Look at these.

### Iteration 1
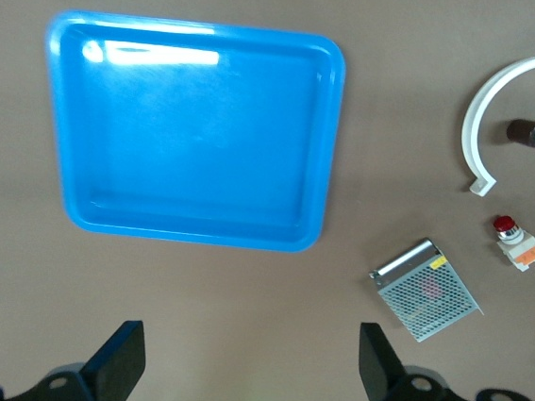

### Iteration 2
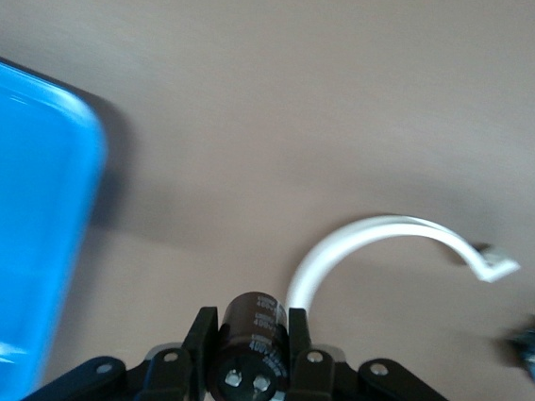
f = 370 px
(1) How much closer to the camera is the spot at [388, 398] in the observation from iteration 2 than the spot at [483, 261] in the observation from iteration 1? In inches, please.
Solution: 16.3 inches
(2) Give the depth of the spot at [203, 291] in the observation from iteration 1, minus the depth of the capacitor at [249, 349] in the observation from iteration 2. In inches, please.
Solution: 16.6 inches
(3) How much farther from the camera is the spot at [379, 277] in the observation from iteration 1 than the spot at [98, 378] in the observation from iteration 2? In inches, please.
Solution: 15.8 inches
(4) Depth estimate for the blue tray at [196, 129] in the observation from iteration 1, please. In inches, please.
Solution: 18.2 inches
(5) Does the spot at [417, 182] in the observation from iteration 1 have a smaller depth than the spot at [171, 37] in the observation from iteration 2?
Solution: no
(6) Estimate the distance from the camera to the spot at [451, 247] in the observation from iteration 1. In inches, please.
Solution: 19.9 inches
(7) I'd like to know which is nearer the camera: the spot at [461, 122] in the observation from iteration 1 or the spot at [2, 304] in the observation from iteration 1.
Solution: the spot at [461, 122] in the observation from iteration 1
